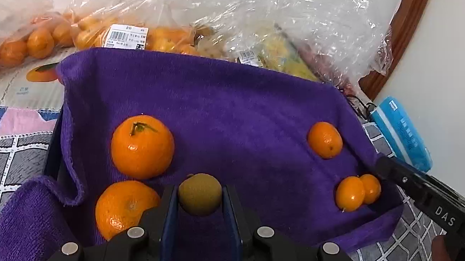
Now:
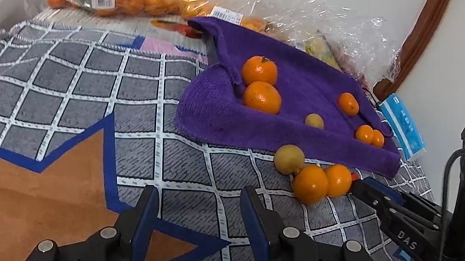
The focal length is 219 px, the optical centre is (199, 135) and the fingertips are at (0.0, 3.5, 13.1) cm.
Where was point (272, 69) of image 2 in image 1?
[157, 142]
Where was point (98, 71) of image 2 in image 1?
out of view
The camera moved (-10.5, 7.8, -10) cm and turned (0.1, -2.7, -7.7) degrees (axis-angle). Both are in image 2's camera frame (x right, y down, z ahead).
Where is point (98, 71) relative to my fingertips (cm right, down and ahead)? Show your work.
Match in image 1: out of view, so can't triangulate
Estimated depth ~ 19.6 cm
Right of the camera ~ -10.1 cm
Down from the camera ~ -6.5 cm
Offset = (right, down, depth) - fingertips = (-10.1, -6.5, 19.6) - (0.0, 3.5, 13.1) = (-10.1, -10.0, 6.5) cm
Between the fingers? no
